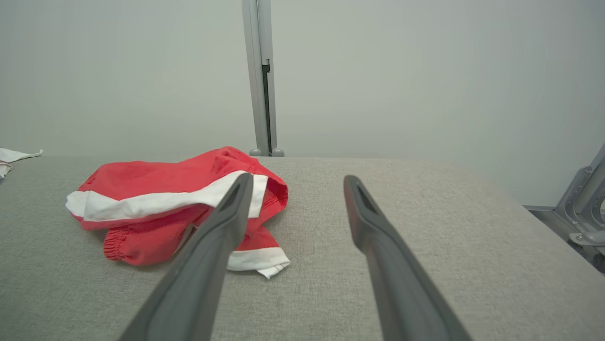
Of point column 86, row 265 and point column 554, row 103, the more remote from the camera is point column 554, row 103.
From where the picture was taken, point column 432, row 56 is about 57.0 centimeters away.
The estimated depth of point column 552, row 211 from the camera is 72.1 centimeters.
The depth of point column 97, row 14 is 56.4 centimeters.
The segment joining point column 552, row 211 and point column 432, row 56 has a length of 67.6 centimeters.
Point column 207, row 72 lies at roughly 62.1 centimeters from the camera.
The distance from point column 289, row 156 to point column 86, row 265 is 56.8 centimeters.
